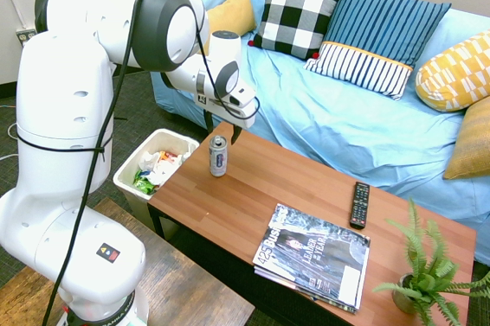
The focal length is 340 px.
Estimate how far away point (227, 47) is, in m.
0.812
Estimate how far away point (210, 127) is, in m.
1.074
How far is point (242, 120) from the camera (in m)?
0.946
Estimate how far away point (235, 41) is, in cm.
82.0
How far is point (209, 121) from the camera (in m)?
1.058
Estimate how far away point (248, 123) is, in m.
0.942
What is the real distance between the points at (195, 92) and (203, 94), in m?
0.023
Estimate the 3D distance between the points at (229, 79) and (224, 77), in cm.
2.2
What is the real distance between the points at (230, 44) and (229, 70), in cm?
6.8
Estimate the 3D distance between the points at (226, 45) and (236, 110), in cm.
19.6
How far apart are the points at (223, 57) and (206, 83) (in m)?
0.076
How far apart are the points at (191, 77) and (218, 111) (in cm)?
21.0
